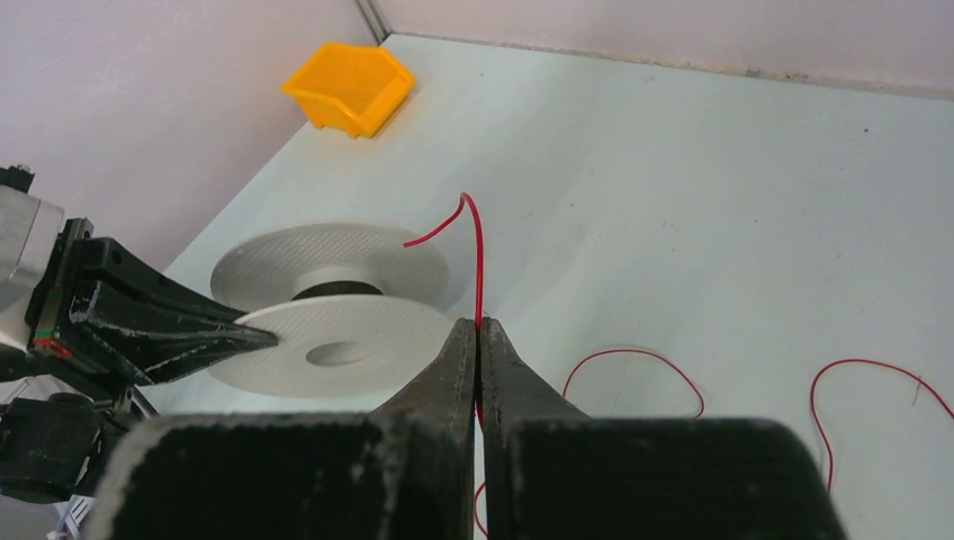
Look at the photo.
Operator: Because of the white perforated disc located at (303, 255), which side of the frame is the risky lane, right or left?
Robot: left
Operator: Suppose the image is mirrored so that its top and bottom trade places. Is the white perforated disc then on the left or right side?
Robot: left
